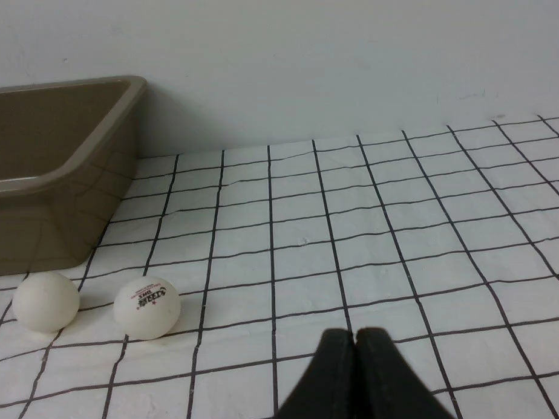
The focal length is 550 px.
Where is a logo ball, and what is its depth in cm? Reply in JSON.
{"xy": [147, 308], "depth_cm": 34.6}
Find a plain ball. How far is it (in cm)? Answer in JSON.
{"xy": [46, 301], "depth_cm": 36.2}
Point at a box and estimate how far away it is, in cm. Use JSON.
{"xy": [28, 217], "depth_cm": 39.7}
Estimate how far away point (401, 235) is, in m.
0.43
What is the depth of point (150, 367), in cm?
33.8
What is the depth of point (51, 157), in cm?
56.5
